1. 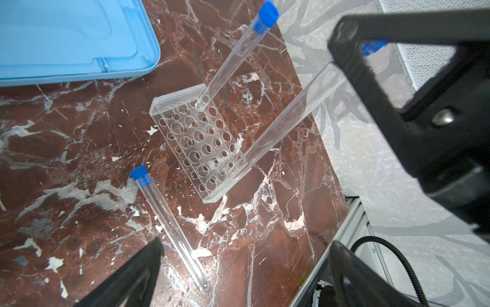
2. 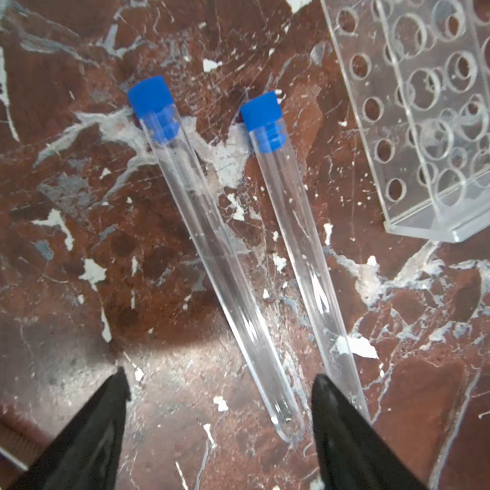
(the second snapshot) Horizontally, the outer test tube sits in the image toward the left.
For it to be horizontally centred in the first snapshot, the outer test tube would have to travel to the right.
